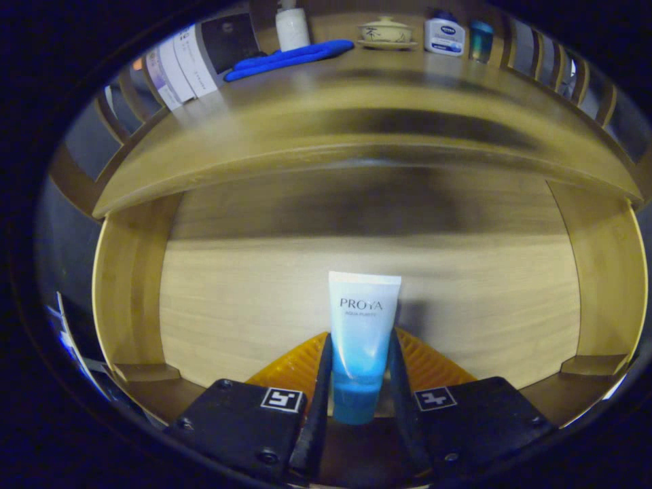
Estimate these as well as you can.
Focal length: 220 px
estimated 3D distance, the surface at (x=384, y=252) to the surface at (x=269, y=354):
5 in.
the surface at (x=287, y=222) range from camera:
8 in.
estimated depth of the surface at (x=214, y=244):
8 in.
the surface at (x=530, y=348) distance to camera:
4 in.
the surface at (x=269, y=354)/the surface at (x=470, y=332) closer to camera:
The surface at (x=470, y=332).
